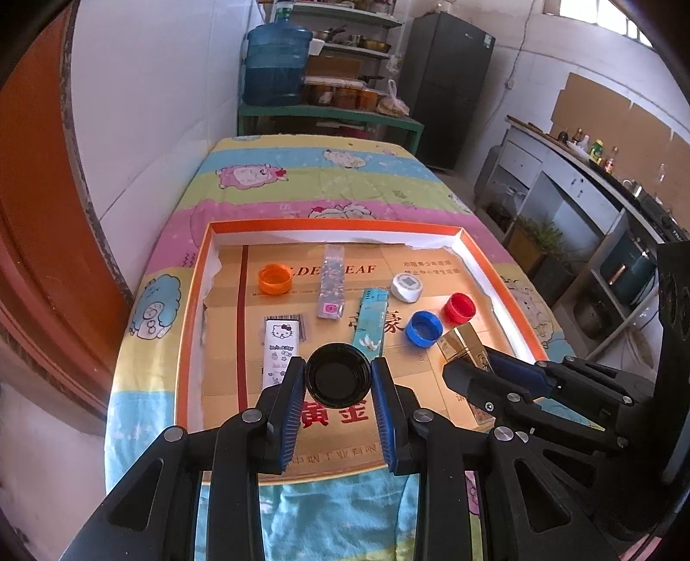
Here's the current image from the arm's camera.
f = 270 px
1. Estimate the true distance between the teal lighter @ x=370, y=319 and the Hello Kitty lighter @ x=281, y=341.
2.8 inches.
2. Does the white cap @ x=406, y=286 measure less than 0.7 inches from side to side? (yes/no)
No.
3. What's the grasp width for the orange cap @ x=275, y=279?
1.2 inches.
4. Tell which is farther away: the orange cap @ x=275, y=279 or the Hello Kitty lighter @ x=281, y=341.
The orange cap.
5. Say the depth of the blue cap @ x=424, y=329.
8.7 inches.
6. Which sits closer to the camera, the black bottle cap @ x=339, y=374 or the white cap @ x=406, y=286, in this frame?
The black bottle cap.
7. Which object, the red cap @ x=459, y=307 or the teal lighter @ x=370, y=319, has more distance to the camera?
The red cap.
